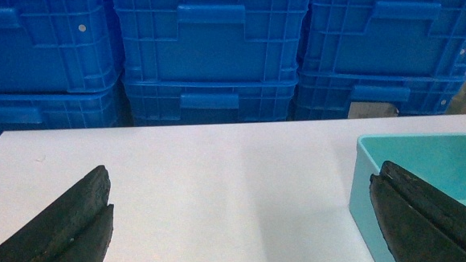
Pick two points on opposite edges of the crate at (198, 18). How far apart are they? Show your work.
True span ≈ 28.8 cm
Opposite edges: (120, 18), (302, 18)
Span in the image = 302 − 120 = 182 px
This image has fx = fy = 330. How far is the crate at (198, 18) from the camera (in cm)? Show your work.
Depth = focal length × true span / span in the image = 330 × 28.8 / 182 = 52.2 cm
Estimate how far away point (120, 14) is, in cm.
50.8
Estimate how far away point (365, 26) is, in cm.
56.0
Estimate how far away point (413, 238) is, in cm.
8.6
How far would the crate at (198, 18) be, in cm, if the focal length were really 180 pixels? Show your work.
Depth = focal length × true span / span in the image = 180 × 28.8 / 182 = 28.5 cm
